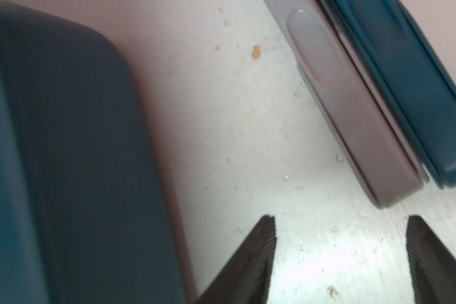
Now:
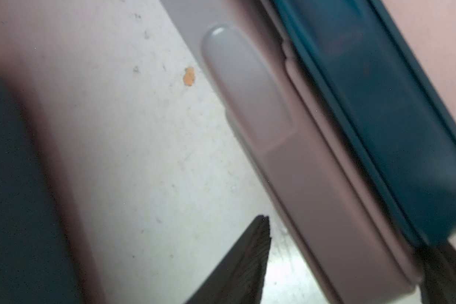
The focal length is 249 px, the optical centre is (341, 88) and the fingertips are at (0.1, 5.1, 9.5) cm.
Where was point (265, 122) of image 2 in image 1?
[326, 69]
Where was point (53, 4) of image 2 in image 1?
[159, 1]
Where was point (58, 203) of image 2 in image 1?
[152, 148]
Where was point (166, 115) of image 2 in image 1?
[238, 81]
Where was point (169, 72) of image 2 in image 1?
[241, 49]
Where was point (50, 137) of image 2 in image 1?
[150, 97]
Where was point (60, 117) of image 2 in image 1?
[158, 82]
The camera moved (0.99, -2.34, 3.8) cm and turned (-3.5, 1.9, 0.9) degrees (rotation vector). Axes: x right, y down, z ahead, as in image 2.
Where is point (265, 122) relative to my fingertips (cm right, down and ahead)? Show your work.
Same point in image 1: (326, 69)
Lens distortion: small
Without the rotation = (326, 69) rotated by (3.5, -1.9, -0.9) degrees = (317, 54)
Parallax in y = 54 - 122 = -68 px
Pixels from centre = 54 - 88 = -34 px
Depth = (focal length · move down - pixels from centre · move ahead) / parallax = (249 · (-2.34) - (-34) · 3.8) / (-68) = (-582.66 - (-129.2)) / (-68) = -453.46 / (-68) = 6.7 cm
Right of the camera = (x - centre x) · depth / focal length = (265 - 341) · 6.7 / 249 = -2.0 cm
Down from the camera = (y - centre y) · depth / focal length = (122 - 88) · 6.7 / 249 = 0.9 cm
From the fingertips = (right, down, depth) - fingertips = (-2.0, 0.9, 6.7) - (0.1, 5.1, 9.5) = (-2.1, -4.2, -2.8) cm
If I closed now, would that point be between the fingertips? no
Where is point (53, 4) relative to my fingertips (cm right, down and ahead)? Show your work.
Same point in image 1: (159, 1)
Lens distortion: small
Without the rotation = (159, 1) rotated by (3.5, -1.9, -0.9) degrees = (140, -16)
Parallax in x = 140 - 53 = 87 px
Pixels from centre = 140 - 341 = -201 px
Depth = (focal length · move right - pixels from centre · move ahead) / parallax = (249 · 0.99 - (-201) · 3.8) / 87 = (246.51 - (-763.8)) / 87 = 1010.31 / 87 = 11.6 cm
Right of the camera ≈ -13.5 cm
Down from the camera ≈ -3.7 cm
From the fingertips = (right, down, depth) - fingertips = (-13.5, -3.7, 11.6) - (0.1, 5.1, 9.5) = (-13.6, -8.8, 2.1) cm
If I closed now, would that point be between the fingertips? no
